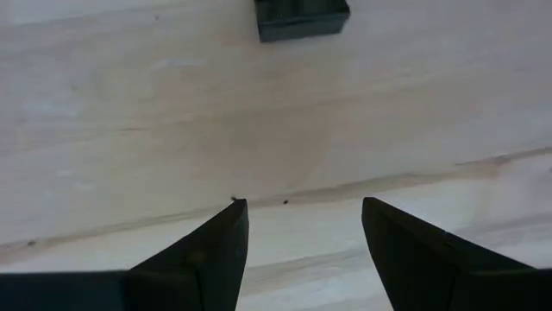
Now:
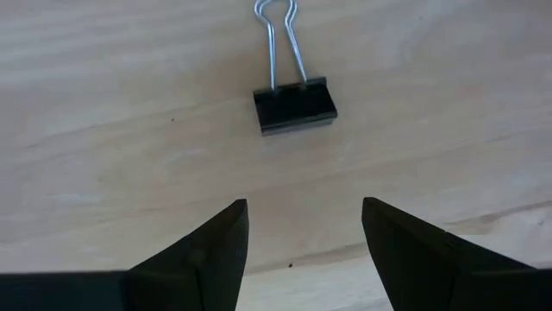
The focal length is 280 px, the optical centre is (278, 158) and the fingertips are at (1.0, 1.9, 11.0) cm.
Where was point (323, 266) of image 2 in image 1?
[318, 205]
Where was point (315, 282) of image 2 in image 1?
[310, 223]
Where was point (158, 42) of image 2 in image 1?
out of view
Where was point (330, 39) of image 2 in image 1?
out of view
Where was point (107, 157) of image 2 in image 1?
[80, 60]
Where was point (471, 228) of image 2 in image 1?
[476, 171]
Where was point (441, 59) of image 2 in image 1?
out of view
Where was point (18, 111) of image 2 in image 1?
out of view
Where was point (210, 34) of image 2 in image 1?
out of view
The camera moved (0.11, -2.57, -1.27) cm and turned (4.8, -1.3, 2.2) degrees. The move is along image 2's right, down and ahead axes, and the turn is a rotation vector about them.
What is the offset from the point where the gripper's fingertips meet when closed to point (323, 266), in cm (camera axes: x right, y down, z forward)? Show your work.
Match in image 1: (318, 205)
Lens distortion: small
Without the rotation = (318, 205) rotated by (-4.8, 1.3, -2.2) degrees = (328, 228)
Parallax in y = 228 - 266 = -38 px
Pixels from centre = 228 - 158 = 70 px
Depth = (focal length · move down - pixels from centre · move ahead) / parallax = (280 · (-2.57) - 70 · (-1.27)) / (-38) = (-719.6 - (-88.9)) / (-38) = -630.7 / (-38) = 16.6 cm
Right of the camera = (x - centre x) · depth / focal length = (323 - 278) · 16.6 / 280 = 2.7 cm
Down from the camera = (y - centre y) · depth / focal length = (266 - 158) · 16.6 / 280 = 6.4 cm
From the fingertips = (right, down, depth) - fingertips = (2.7, 6.4, 16.6) - (1.0, 1.9, 11.0) = (1.7, 4.5, 5.6) cm
Between the fingers? no
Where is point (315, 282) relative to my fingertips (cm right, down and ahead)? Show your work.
Match in image 1: (310, 223)
Lens distortion: small
Without the rotation = (310, 223) rotated by (-4.8, 1.3, -2.2) degrees = (320, 247)
Parallax in y = 247 - 282 = -35 px
Pixels from centre = 247 - 158 = 89 px
Depth = (focal length · move down - pixels from centre · move ahead) / parallax = (280 · (-2.57) - 89 · (-1.27)) / (-35) = (-719.6 - (-113.03)) / (-35) = -606.57 / (-35) = 17.3 cm
Right of the camera = (x - centre x) · depth / focal length = (315 - 278) · 17.3 / 280 = 2.3 cm
Down from the camera = (y - centre y) · depth / focal length = (282 - 158) · 17.3 / 280 = 7.7 cm
From the fingertips = (right, down, depth) - fingertips = (2.3, 7.7, 17.3) - (1.0, 1.9, 11.0) = (1.3, 5.8, 6.3) cm
Between the fingers? no
